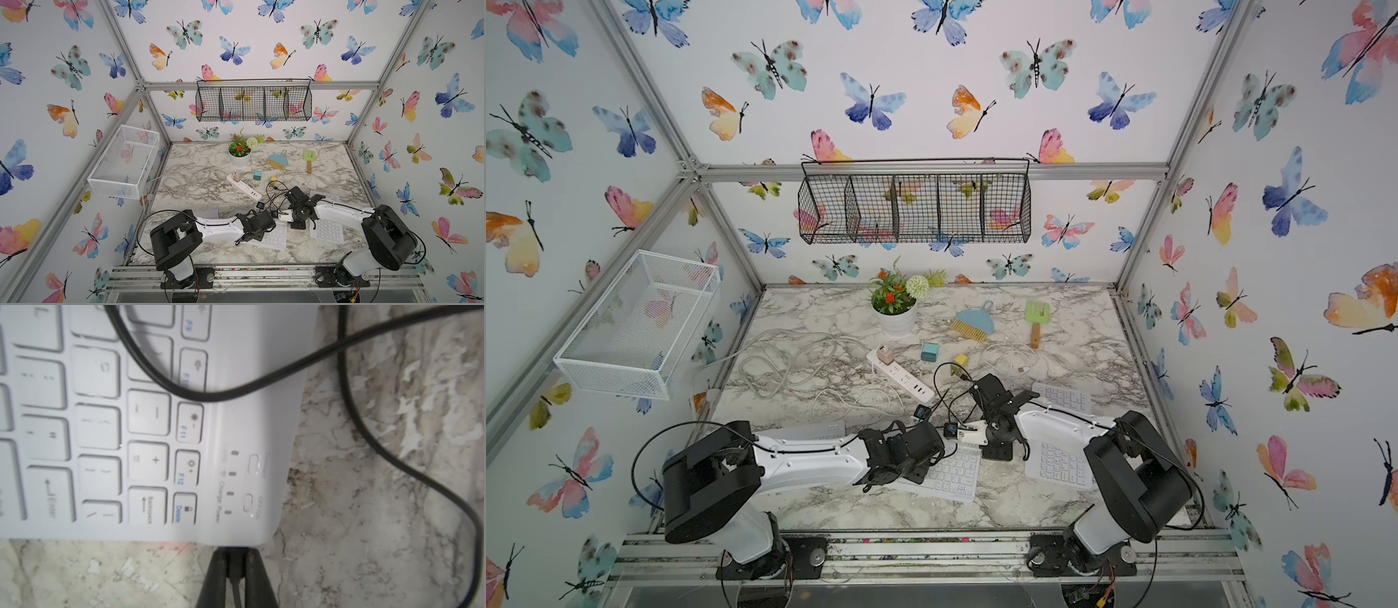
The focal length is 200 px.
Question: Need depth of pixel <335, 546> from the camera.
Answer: That's 0.109 metres.

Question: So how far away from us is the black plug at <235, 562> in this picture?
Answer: It's roughly 0.096 metres from the lens.

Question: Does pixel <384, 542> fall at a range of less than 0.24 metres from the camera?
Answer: yes

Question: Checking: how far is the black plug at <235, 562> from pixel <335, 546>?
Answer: I'd say 0.053 metres.

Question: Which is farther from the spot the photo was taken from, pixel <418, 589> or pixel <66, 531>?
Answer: Pixel <418, 589>, by depth.

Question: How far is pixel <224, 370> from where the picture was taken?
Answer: 0.071 metres or so.

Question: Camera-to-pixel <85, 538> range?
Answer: Somewhere near 0.076 metres.

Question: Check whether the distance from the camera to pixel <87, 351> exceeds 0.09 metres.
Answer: no

